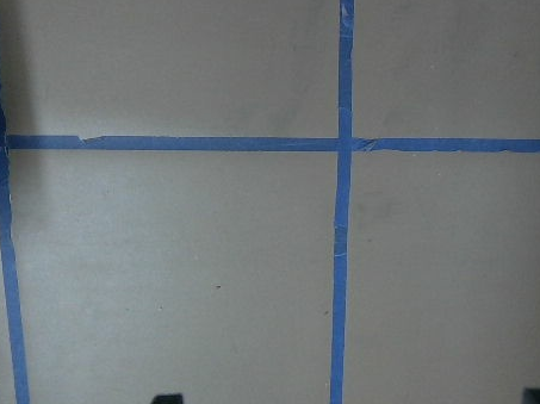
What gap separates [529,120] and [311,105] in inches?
6.76

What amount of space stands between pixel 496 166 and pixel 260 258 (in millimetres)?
201

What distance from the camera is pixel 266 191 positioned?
0.431 metres

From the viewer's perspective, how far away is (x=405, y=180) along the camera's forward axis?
0.428 metres

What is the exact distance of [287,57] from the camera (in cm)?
40.9

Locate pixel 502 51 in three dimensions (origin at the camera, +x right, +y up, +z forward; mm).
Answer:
(177, 114, 406)

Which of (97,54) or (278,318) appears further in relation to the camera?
(278,318)

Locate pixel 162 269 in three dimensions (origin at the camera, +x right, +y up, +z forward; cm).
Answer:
(-8.4, -5.4, 44.4)

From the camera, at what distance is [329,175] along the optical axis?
0.428 meters

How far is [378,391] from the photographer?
46.6cm

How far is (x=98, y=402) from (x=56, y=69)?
268mm

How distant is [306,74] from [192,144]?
10.1 cm

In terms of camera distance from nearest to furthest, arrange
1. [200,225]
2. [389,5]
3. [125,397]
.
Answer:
[389,5] < [200,225] < [125,397]

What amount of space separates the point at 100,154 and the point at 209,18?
0.425ft

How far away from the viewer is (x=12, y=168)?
428mm

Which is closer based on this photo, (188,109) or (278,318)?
(188,109)

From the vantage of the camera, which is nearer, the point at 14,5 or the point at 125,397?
the point at 14,5

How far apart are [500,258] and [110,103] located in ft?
1.082

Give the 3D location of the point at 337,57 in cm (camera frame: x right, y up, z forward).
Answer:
(5.1, 10.8, 40.9)

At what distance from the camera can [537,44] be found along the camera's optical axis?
40.5 centimetres

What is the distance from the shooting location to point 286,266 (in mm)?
443

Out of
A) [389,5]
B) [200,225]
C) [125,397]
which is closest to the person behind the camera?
[389,5]

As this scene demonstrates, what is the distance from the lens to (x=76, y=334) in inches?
17.96
